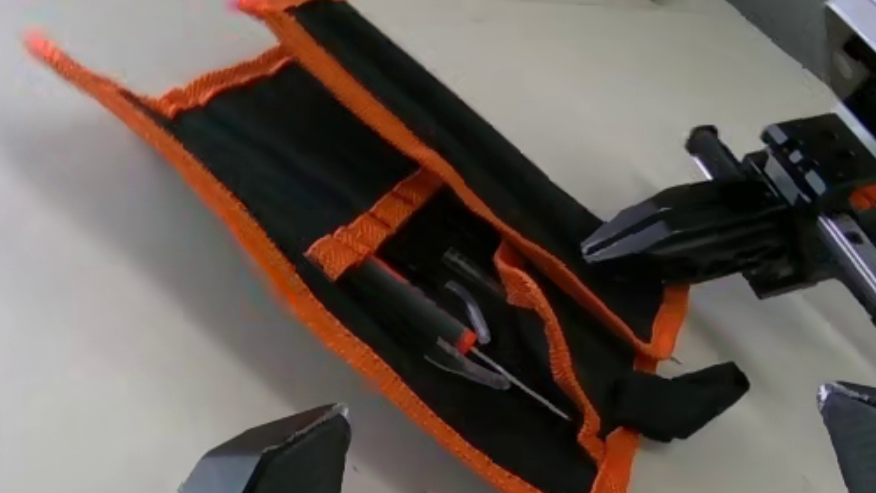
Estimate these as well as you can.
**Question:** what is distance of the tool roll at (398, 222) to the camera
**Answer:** 8.1 in

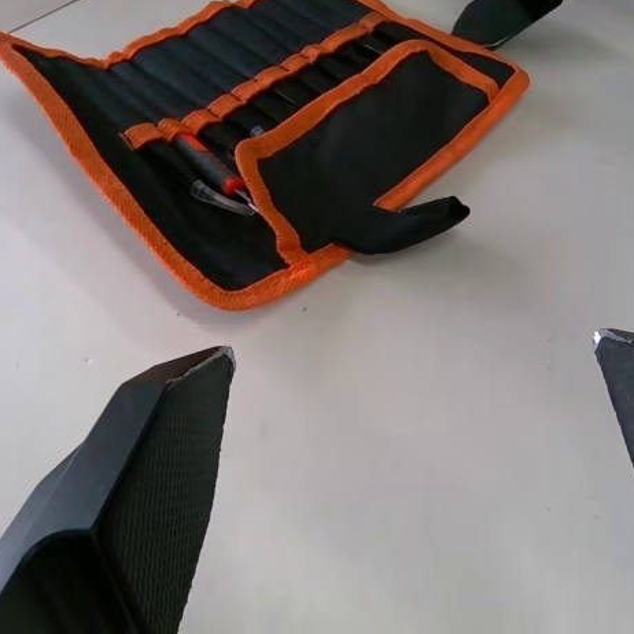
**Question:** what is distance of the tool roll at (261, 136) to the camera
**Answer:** 9.1 in

